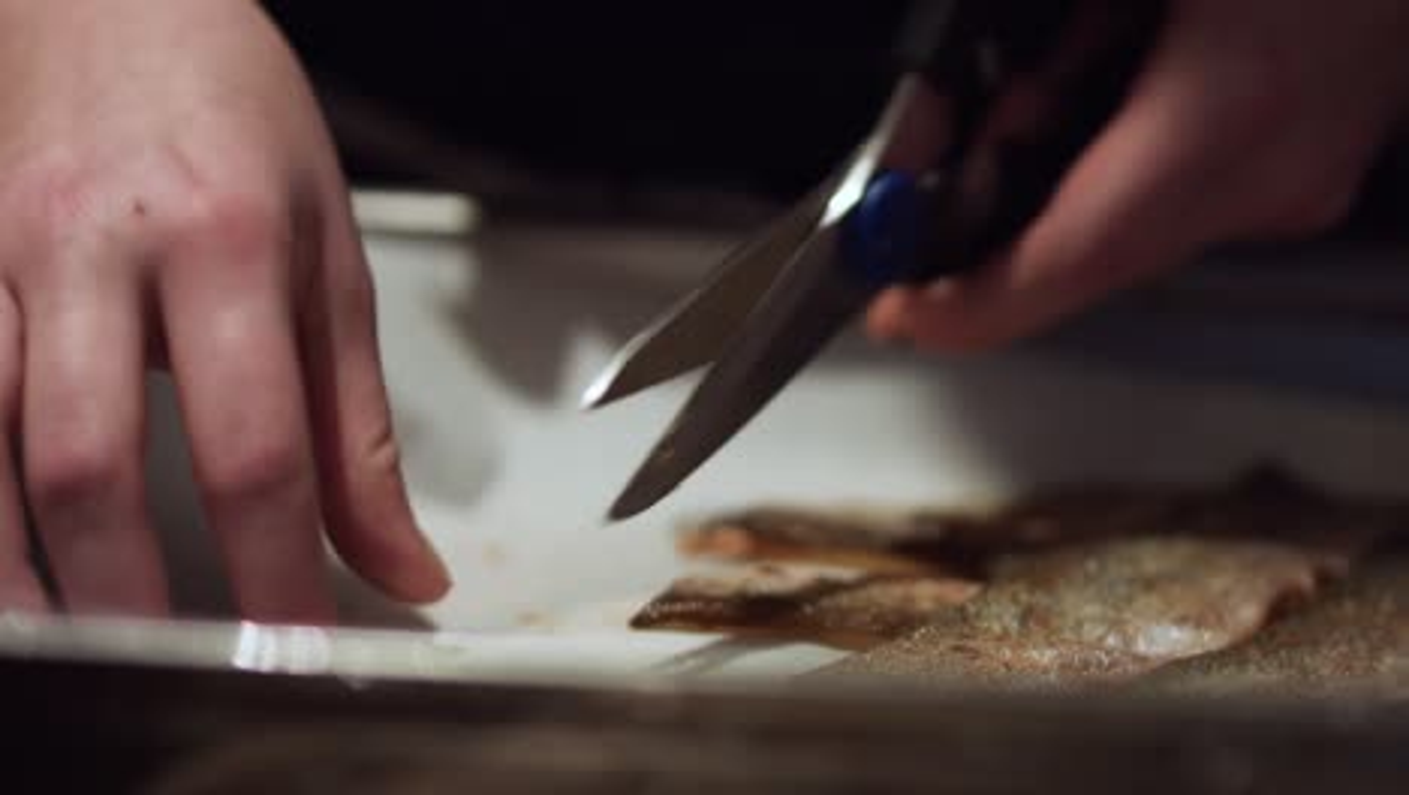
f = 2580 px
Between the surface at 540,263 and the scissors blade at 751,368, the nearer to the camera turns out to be the scissors blade at 751,368.
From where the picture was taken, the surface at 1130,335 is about 633 millimetres away.
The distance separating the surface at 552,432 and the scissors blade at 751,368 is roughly 107 millimetres.
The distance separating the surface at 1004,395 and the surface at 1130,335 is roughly 35 millimetres.
